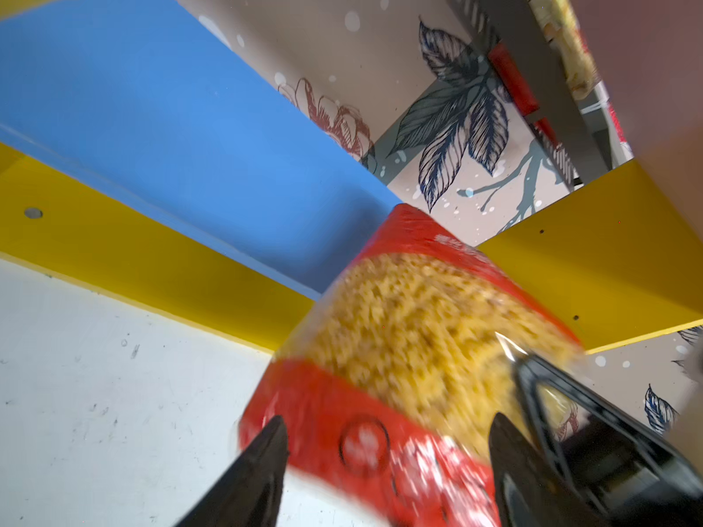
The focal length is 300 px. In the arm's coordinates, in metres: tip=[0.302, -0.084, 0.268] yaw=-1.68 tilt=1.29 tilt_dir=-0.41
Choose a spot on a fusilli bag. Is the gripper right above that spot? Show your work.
Fusilli bag: at (386, 383)
Spot straight below the gripper: (151, 487)
Gap right in the image ≈ 0.034 m
Gap up in the image ≈ 0.029 m
Image right, in the arm's axes = (cos(yaw), sin(yaw)) = (cos(-1.68), sin(-1.68)) = (-0.109, -0.994)
Image up, in the arm's axes = (-sin(yaw), cos(yaw)) = (0.994, -0.109)
Move = gap right * image right + gap up * image up = 0.034 * (-0.109, -0.994) + 0.029 * (0.994, -0.109) = (0.025, -0.037) m
New position = tip + move = (0.302, -0.084) + (0.025, -0.037) = (0.327, -0.121) m
Distance to move = sqrt(0.025^2 + (-0.037)^2) = 0.045 m
Lined up (within 0.02 m)? 0.045 >= 0.02, so no
